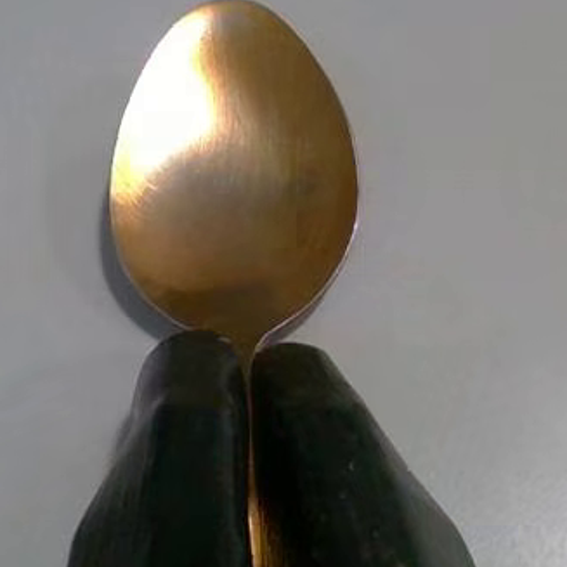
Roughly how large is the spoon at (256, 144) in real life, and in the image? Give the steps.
True size ≈ 4.8 cm
Endpoints: (144, 294), (317, 64)
Size in pixels = √((317 - 144)² + (294 - 64)²) = 288 px
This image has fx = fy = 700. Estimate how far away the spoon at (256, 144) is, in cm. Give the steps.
Depth = focal length × true size / size in pixels = 700 × 4.8 / 288 = 11.7 cm
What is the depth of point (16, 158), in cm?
14.2
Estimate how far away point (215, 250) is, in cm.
11.2
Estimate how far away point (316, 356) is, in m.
0.095
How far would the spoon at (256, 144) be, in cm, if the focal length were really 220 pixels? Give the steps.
Depth = focal length × true size / size in pixels = 220 × 4.8 / 288 = 3.7 cm
